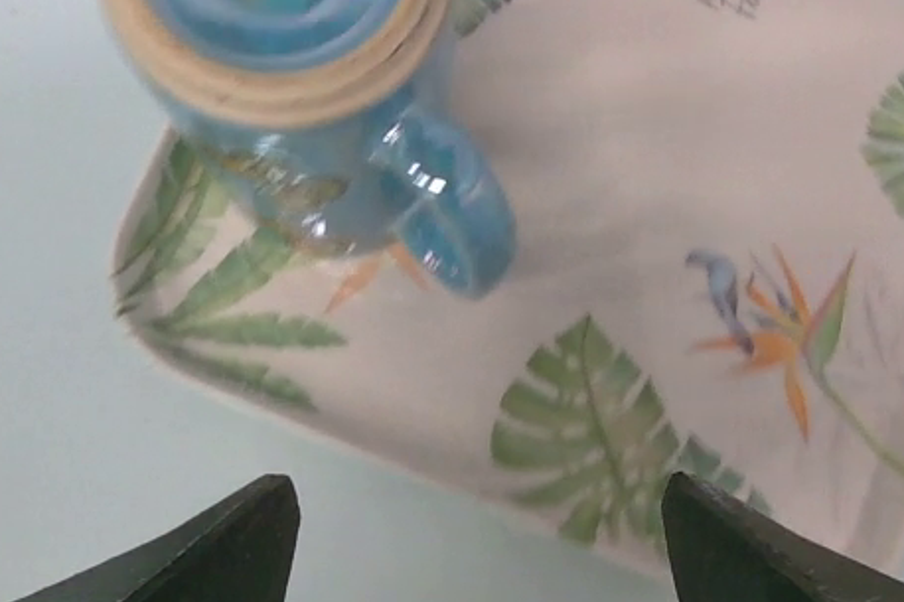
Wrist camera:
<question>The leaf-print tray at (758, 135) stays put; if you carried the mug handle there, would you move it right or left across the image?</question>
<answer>right</answer>
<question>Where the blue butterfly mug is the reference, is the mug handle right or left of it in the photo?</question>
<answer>right</answer>
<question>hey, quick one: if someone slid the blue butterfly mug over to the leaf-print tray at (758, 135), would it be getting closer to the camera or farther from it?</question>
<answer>farther</answer>
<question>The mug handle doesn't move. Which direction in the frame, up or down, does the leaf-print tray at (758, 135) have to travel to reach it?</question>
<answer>down</answer>
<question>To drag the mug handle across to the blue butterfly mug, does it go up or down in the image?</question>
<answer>up</answer>
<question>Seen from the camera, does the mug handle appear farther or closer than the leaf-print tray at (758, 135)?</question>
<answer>closer</answer>
